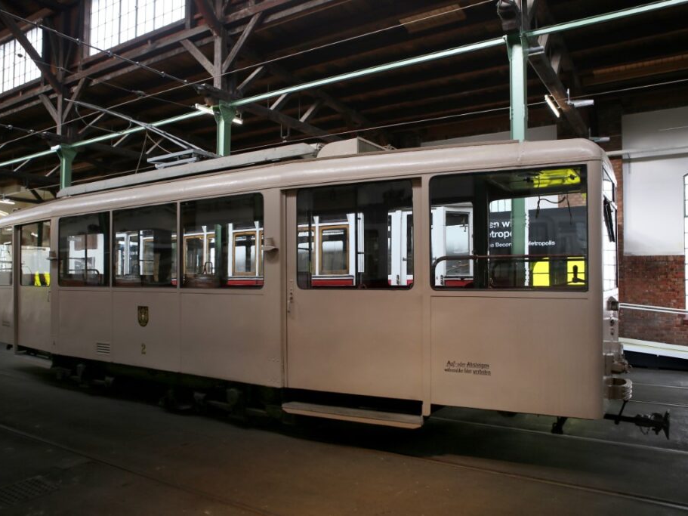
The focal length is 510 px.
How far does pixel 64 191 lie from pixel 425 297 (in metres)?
6.15

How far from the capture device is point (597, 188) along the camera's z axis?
4.06 metres

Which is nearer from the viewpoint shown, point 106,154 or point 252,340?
point 252,340

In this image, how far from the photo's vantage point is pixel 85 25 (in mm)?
14302

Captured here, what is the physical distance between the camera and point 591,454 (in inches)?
193

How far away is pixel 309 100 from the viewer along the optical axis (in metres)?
14.4

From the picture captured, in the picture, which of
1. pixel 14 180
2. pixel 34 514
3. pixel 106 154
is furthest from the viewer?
pixel 14 180

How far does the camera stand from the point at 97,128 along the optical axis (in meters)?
13.5

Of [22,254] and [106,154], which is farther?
[106,154]

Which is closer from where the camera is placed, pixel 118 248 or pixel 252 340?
pixel 252 340

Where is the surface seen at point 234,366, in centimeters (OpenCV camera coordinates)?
(-117, 115, 543)

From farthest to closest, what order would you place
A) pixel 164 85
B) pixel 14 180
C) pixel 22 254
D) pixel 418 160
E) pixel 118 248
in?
pixel 14 180 → pixel 164 85 → pixel 22 254 → pixel 118 248 → pixel 418 160

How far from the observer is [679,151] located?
12.5 m

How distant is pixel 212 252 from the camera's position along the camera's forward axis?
5.62 m

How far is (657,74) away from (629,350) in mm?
6479

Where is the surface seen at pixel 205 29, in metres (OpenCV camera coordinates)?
(-2.97, -4.89, 10.83)

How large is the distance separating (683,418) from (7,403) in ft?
28.3

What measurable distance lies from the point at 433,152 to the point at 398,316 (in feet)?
4.93

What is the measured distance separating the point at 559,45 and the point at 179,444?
32.2 feet

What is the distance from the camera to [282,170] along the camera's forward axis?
5.20m

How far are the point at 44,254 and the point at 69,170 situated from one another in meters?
8.10

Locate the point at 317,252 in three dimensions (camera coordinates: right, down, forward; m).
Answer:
(-0.26, -0.05, 5.00)

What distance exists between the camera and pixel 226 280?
553 centimetres
